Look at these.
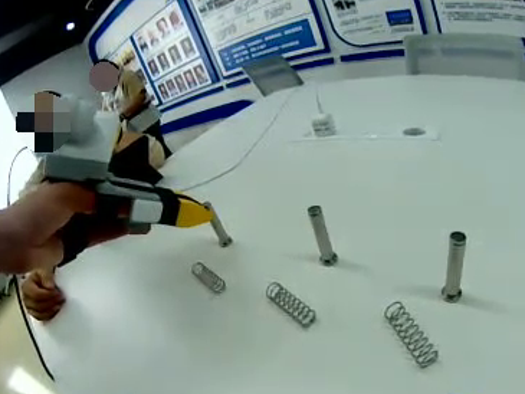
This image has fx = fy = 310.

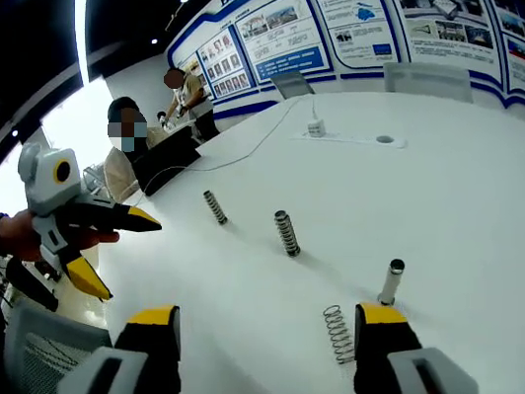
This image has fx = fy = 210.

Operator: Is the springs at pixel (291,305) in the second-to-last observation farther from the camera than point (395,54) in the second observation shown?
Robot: no
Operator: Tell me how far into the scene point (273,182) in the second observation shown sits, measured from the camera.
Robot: 37.5 cm
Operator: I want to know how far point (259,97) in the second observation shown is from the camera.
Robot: 281.3 cm
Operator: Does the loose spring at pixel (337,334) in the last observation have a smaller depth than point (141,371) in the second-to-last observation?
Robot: yes
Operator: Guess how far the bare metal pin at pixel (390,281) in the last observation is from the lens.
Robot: 11.8 cm
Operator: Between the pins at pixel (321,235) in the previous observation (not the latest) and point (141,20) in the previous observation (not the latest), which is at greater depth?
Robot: point (141,20) in the previous observation (not the latest)
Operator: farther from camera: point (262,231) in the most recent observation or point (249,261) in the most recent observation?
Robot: point (262,231) in the most recent observation
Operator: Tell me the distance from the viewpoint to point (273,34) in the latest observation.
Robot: 195.5 cm
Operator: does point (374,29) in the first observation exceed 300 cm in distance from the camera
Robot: no
